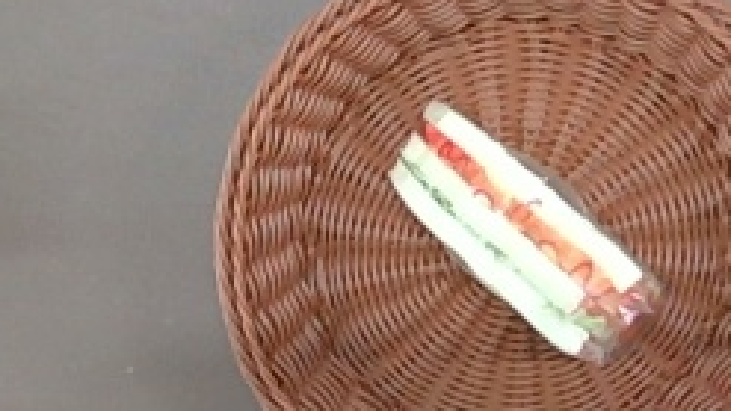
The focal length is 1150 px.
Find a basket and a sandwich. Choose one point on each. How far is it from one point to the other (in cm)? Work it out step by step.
Basket: at (359, 397), depth ≈ 60.5 cm
Sandwich: at (528, 229), depth ≈ 49.9 cm
Offset in the image plane ≈ 10.9 cm
Depth offset = 60.5 − 49.9 = 10.6 cm
Straight-line distance = √(offset in the image plane² + depth offset²) = √(10.9² + 10.6²) = 15.2 cm
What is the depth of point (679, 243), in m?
0.579
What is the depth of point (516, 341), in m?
0.598
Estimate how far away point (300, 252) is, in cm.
58.9
